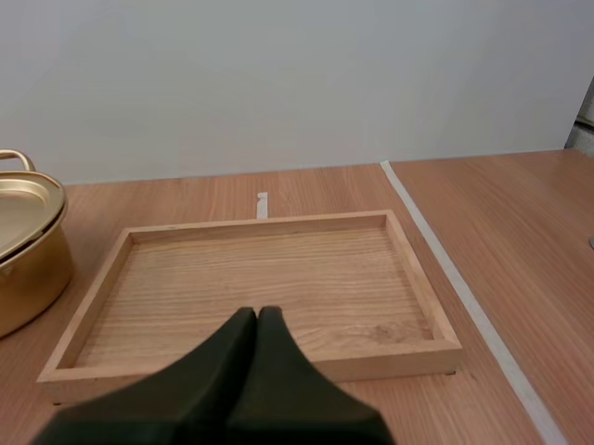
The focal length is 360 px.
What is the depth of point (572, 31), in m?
0.407
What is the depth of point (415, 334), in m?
0.248
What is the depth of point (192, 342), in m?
0.251
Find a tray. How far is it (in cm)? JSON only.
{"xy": [251, 288], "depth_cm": 29.1}
